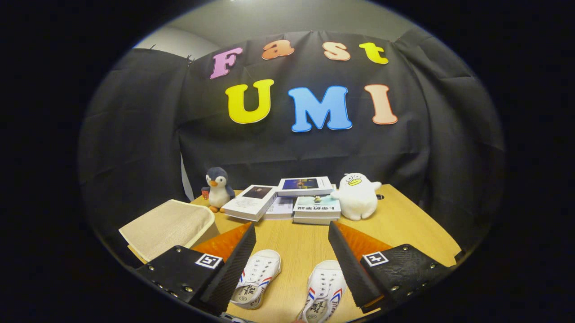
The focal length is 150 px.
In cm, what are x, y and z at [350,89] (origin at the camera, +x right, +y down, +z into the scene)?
(34.5, -53.1, 71.8)

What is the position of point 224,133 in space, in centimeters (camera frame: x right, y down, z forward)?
(-44.5, -25.6, 87.8)

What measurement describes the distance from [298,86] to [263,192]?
71.0cm

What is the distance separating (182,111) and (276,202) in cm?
109.0

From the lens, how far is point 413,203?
1.621 ft

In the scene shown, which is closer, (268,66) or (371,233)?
(371,233)

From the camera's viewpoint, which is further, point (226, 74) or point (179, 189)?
point (179, 189)

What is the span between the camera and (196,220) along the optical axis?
0.363 m

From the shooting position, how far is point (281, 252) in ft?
1.212

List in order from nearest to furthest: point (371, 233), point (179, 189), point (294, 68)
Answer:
point (371, 233) < point (294, 68) < point (179, 189)

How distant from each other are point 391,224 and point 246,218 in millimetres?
545

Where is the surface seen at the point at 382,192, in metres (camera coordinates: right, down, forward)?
(0.472, 0.149, 0.657)

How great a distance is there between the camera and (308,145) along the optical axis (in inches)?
33.32

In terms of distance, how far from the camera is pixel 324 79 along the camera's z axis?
0.721m

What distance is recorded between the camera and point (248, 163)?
91.8 centimetres

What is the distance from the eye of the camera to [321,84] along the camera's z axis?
0.733m

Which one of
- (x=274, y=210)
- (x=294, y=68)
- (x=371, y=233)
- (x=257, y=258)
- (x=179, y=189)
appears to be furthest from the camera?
(x=179, y=189)

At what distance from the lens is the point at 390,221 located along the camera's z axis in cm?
43.0

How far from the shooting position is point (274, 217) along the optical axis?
21.91 inches

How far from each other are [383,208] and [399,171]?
392 millimetres

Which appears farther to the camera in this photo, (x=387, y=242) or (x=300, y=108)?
(x=300, y=108)

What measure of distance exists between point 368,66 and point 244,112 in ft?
2.936

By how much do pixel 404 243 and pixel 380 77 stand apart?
1.027m
